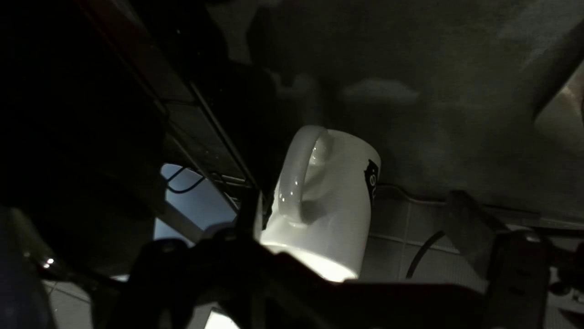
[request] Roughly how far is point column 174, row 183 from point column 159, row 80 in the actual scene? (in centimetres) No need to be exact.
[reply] 12 centimetres
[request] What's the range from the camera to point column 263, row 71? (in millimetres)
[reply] 248 millimetres
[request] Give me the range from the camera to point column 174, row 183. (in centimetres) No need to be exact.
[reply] 30 centimetres
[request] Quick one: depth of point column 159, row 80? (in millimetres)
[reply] 206 millimetres
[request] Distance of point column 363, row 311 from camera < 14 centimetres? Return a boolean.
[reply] true
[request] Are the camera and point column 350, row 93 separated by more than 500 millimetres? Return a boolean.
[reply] false
